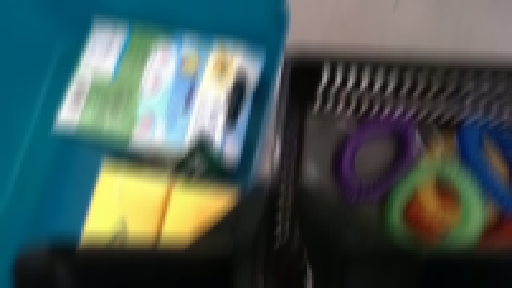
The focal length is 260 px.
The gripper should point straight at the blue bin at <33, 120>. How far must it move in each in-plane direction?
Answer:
Approximately 16.6 centimetres to the left and 0.9 centimetres up.
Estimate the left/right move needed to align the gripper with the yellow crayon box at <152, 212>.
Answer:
About 4.8 centimetres to the left, I think.
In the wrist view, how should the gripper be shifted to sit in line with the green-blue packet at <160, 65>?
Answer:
That's 6.7 centimetres to the left and 4.6 centimetres up.
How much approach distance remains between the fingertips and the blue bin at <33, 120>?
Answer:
About 7.8 centimetres, forward only.
